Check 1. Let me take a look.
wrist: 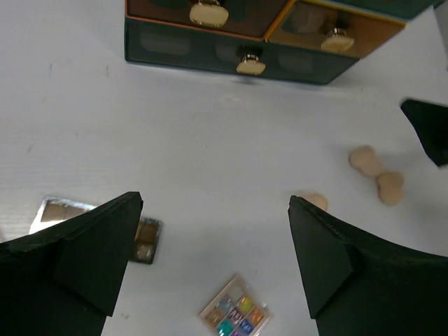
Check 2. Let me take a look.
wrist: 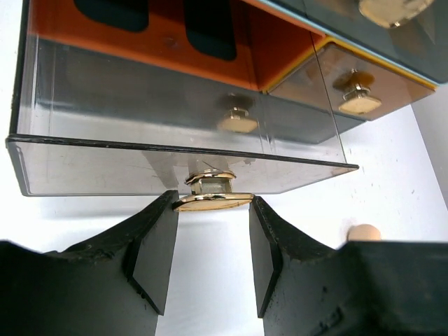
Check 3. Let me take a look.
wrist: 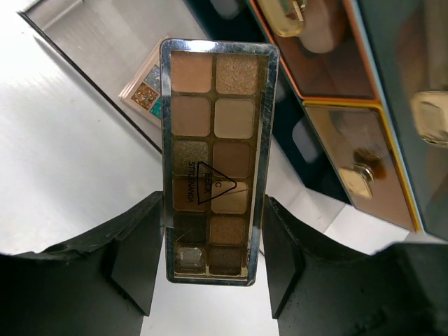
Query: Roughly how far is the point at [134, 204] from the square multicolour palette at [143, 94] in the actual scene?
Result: Straight line: 105 mm.
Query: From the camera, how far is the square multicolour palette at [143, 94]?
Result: That's 250 mm.
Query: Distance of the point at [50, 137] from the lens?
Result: Somewhere near 220 mm.
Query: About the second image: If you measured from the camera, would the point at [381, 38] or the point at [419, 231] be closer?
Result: It's the point at [381, 38].
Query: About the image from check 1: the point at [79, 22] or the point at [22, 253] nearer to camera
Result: The point at [22, 253] is closer.
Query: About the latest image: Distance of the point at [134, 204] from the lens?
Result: 270 mm or so.
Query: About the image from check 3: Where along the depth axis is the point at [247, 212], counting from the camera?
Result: I'd say 144 mm.
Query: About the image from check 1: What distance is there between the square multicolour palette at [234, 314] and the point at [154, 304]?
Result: It's about 98 mm.
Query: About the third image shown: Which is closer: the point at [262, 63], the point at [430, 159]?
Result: That would be the point at [262, 63].
